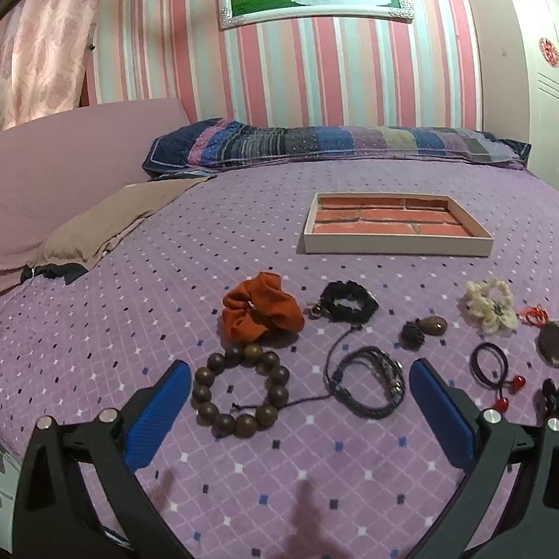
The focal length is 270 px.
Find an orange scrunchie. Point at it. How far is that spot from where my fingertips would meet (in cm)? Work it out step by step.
Where the fingertips would meet: at (297, 351), depth ≈ 13.1 cm
Orange scrunchie: at (274, 309), depth ≈ 25.9 cm
Ahead = object depth − fingertip depth = 25.9 − 13.1 = 12.8 cm
Right of the fingertips ≈ -2.2 cm
Down from the fingertips ≈ -0.8 cm
Total distance = √(ahead² + right² + down²) = √(12.8² + (-2.2)² + (-0.8)²) = 13.0 cm
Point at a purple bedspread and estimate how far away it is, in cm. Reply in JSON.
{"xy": [332, 484], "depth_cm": 16.1}
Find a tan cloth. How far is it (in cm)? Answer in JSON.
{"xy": [81, 241], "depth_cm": 56.4}
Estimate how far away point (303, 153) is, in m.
1.160
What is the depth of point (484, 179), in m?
0.827
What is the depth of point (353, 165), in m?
1.016
